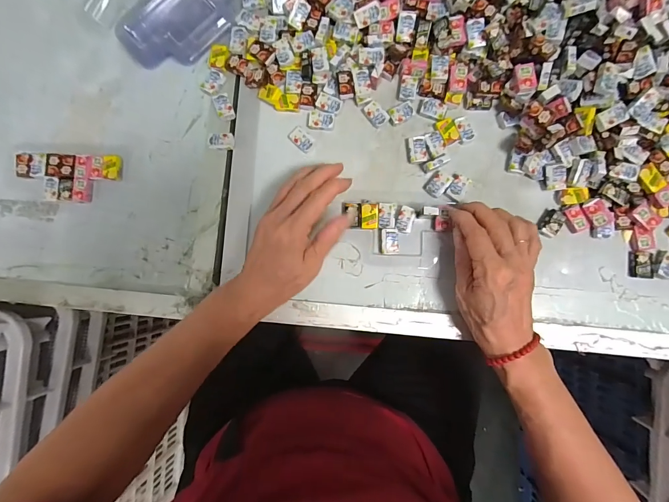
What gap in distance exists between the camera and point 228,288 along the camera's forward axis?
30.1 cm

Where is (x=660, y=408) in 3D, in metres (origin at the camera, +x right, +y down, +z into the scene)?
(0.482, 0.233, 0.494)

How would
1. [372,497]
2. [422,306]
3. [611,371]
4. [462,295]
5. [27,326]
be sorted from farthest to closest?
[611,371] → [27,326] → [422,306] → [462,295] → [372,497]

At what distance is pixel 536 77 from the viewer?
0.324 m

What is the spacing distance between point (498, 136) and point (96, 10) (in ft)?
1.555

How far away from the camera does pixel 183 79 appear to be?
38.3 centimetres

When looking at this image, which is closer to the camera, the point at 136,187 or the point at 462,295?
the point at 462,295

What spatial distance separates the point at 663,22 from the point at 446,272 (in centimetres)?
30.5

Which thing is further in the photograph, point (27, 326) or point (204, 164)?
point (27, 326)

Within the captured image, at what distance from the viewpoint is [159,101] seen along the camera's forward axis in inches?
15.06

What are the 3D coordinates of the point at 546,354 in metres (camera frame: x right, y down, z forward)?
(0.185, 0.090, 0.294)

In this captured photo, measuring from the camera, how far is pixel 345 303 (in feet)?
1.140

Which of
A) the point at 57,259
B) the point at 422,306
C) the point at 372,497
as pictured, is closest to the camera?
the point at 372,497

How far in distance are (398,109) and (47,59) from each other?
15.95 inches

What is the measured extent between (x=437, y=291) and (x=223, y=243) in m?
0.229

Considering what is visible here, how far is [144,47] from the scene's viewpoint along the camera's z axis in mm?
369

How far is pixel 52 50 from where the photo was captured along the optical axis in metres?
0.396

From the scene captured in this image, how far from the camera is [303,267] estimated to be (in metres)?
0.298

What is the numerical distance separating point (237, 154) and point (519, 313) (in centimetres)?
31.6

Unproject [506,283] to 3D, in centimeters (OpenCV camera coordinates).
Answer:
(14.1, 2.6, 27.6)

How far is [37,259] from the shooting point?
15.07 inches

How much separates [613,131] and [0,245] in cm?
65.4
